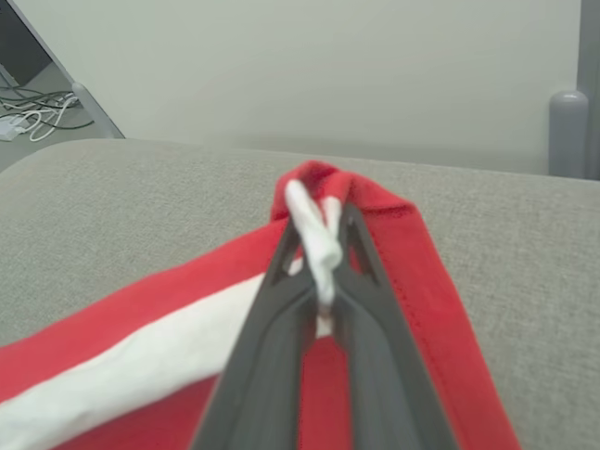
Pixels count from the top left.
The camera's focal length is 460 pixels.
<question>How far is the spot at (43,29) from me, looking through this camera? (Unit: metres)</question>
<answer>0.904 m</answer>
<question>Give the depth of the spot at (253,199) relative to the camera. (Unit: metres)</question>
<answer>0.329 m</answer>
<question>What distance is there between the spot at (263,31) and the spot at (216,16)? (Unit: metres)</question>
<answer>0.080 m</answer>
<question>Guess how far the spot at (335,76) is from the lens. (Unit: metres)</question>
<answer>0.603 m</answer>
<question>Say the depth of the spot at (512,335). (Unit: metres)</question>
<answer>0.194 m</answer>
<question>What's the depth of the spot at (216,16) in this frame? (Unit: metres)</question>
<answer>0.634 m</answer>
